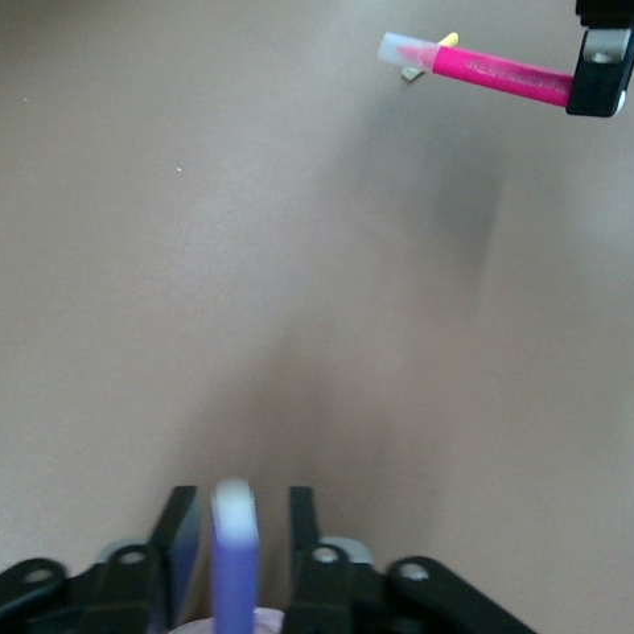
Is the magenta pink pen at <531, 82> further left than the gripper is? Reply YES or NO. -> NO.
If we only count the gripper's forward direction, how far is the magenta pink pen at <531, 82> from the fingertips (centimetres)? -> Approximately 17.4 cm.
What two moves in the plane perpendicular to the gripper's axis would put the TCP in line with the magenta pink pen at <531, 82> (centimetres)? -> Go 17.3 cm to the right and 19.9 cm up.
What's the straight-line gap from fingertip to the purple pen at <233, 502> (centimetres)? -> The gap is 2.9 cm.
